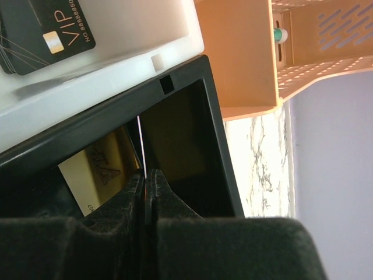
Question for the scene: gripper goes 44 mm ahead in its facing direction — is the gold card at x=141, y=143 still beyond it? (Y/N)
N
